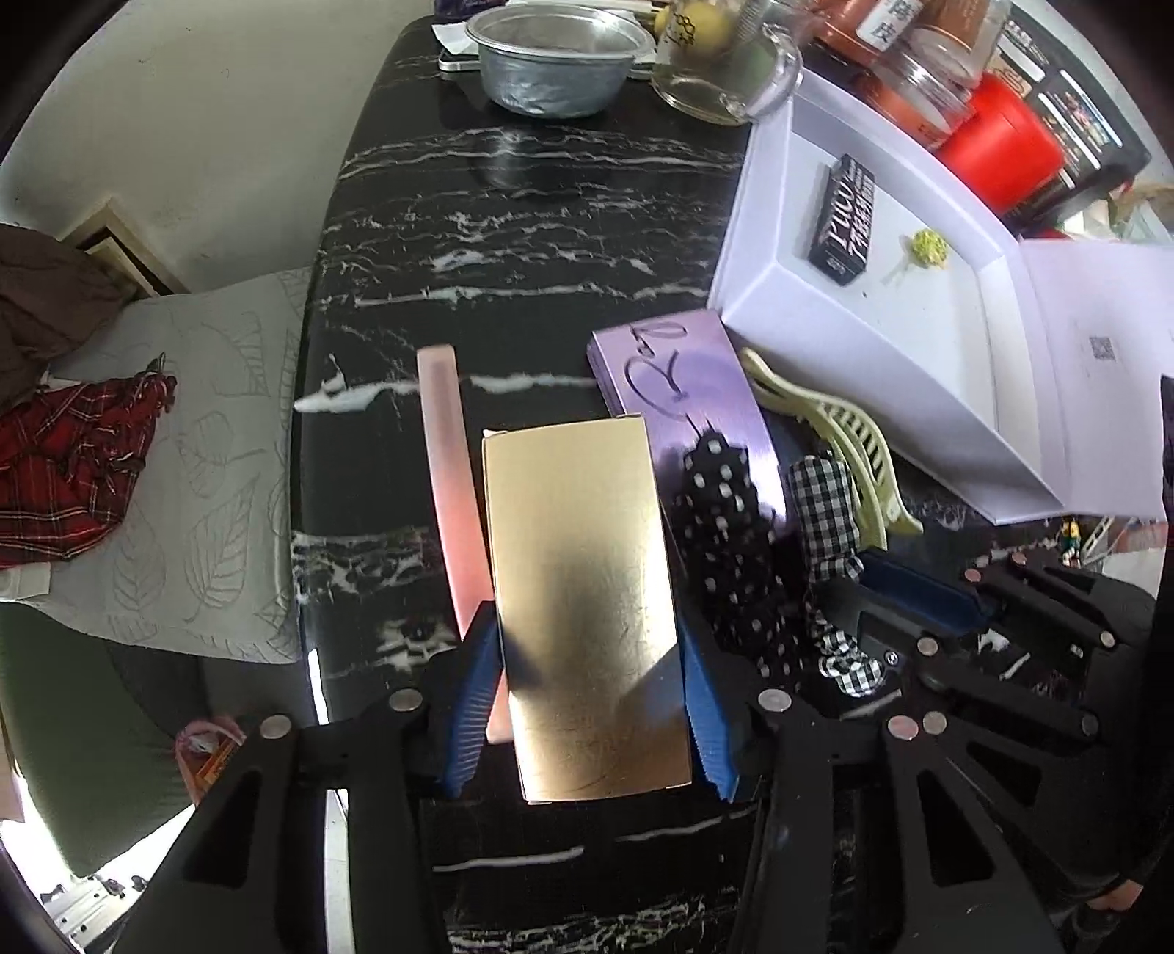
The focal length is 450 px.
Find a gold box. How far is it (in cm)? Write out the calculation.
Position in the image: (577, 538)
Endpoints: (501, 621), (671, 600)
Apparent span = √((671 − 501)² + (621 − 600)²) = 171 px
True span ≈ 4.0 cm
Depth = focal length × true span ÷ apparent span = 450 × 4.0 ÷ 171 = 10.5 cm
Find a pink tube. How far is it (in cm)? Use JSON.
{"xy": [458, 518], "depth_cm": 13.9}
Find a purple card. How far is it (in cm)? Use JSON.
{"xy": [674, 372], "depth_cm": 15.0}
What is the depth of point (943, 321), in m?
0.206
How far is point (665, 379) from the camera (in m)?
0.149
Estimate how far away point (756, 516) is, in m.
0.128
